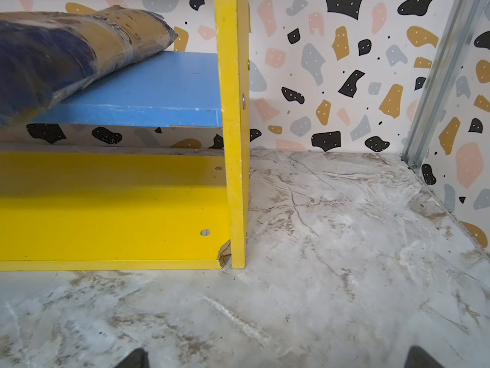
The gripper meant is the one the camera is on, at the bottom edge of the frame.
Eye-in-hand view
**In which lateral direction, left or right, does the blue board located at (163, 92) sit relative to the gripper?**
I'm going with left.

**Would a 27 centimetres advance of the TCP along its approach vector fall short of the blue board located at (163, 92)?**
No.

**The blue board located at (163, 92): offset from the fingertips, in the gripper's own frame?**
It's 8.0 centimetres left, 7.5 centimetres up and 14.4 centimetres forward.

